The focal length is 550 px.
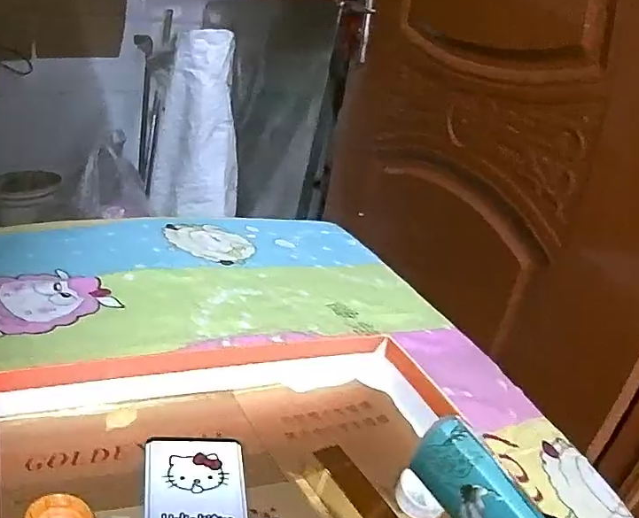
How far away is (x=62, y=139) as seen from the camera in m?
1.89

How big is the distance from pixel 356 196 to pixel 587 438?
70.8 cm

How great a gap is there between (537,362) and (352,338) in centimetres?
46.2

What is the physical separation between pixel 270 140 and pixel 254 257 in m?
1.21

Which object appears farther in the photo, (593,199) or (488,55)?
(488,55)

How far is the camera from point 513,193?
763 millimetres

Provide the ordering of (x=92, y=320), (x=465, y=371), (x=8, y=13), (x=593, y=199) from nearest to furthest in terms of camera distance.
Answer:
(x=92, y=320) → (x=465, y=371) → (x=593, y=199) → (x=8, y=13)

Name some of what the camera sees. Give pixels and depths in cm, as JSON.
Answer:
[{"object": "orange-brown wooden door", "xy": [540, 85], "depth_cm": 70.2}]

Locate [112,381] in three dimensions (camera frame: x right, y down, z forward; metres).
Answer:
(-0.117, 0.068, 0.287)

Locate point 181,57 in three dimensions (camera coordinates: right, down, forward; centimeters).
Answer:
(-34.0, -56.1, 138.2)

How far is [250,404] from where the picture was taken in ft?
1.05

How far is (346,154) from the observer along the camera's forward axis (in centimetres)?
120.8

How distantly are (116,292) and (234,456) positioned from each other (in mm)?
328

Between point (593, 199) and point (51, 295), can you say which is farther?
point (593, 199)

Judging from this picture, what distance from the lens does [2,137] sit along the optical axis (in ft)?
5.75

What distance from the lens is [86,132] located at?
1.94 metres

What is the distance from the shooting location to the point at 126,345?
1.162 feet

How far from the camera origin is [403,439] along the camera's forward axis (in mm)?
321
